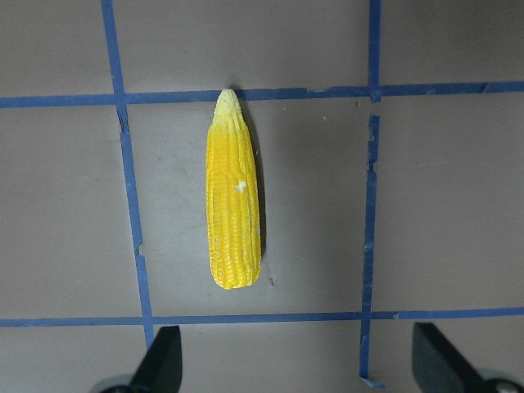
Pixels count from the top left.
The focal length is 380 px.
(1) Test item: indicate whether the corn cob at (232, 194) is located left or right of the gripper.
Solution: Going by the photo, left.
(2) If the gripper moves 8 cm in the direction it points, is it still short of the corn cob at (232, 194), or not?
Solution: Yes.
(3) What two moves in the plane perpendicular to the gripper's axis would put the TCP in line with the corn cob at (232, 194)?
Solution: Go 4.1 cm left and 4.1 cm up.
